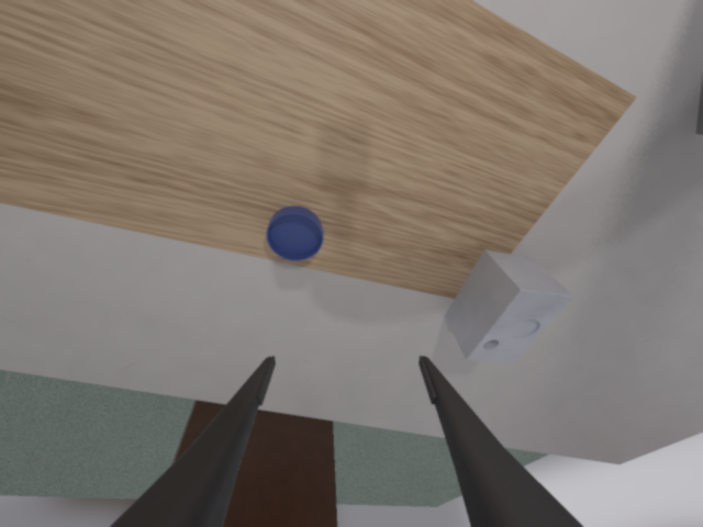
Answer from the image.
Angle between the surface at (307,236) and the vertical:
90°
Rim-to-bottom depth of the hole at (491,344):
0.8 cm
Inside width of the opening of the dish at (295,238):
4.8 cm
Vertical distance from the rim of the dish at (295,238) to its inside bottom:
1.1 cm
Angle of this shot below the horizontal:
53°
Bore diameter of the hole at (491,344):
1.7 cm
